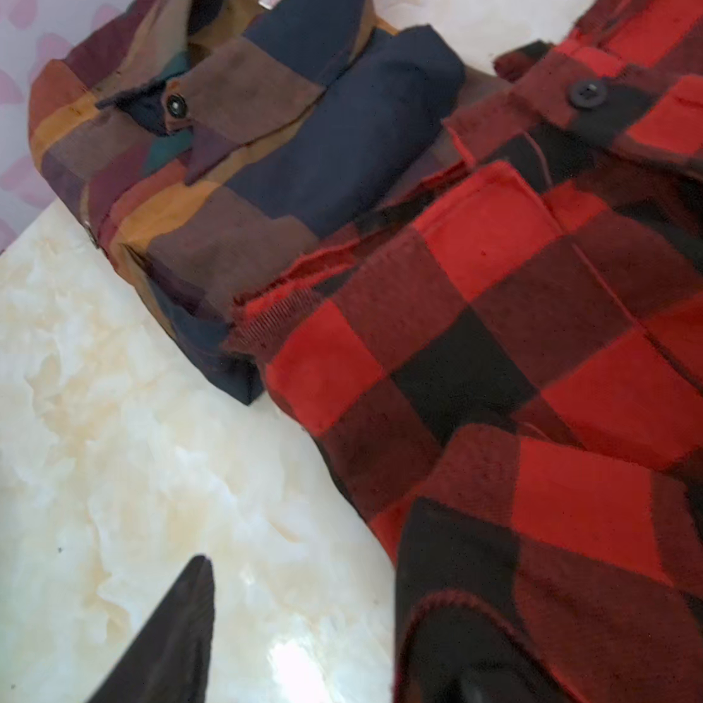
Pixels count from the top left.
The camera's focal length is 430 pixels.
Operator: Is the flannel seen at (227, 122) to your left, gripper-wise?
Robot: yep
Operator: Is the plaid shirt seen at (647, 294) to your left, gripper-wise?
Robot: nope
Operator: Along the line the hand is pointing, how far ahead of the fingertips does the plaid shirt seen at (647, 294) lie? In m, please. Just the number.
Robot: 0.062
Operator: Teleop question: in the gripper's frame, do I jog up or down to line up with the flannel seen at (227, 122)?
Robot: up
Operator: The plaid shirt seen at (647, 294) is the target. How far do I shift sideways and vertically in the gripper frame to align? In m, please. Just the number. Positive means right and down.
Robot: 0.110, -0.039
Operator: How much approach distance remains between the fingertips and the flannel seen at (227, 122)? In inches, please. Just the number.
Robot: 7.7
